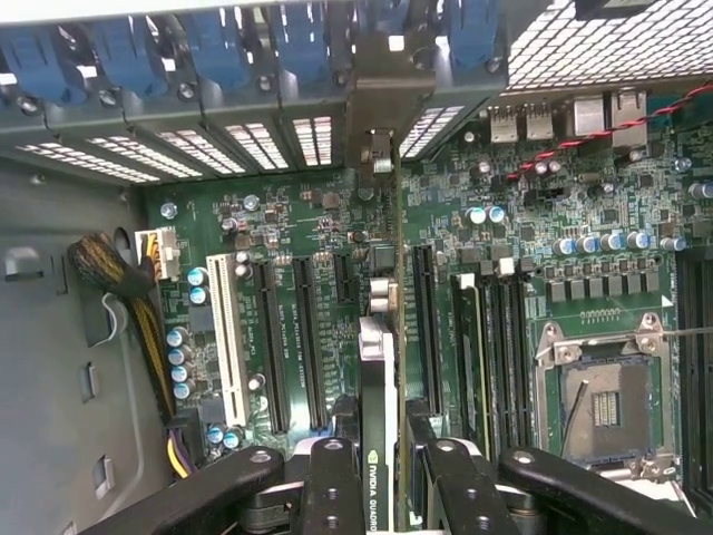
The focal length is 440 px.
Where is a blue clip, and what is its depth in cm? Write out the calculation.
Position in the image: (224, 46)
Opposite edges: (193, 56), (240, 43)
Size in pixels = sqrt((240 - 193)**2 + (56 - 43)**2) = 49 px
Actual size ~ 1.1 cm
Depth = focal length * actual size / size in pixels = 440 * 1.1 / 49 = 9.9 cm
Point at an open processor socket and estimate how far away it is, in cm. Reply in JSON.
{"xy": [607, 407], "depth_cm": 24.1}
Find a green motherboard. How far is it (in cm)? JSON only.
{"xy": [524, 223], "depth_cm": 23.2}
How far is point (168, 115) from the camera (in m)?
0.115
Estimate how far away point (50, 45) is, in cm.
9.7
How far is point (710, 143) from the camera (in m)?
0.235
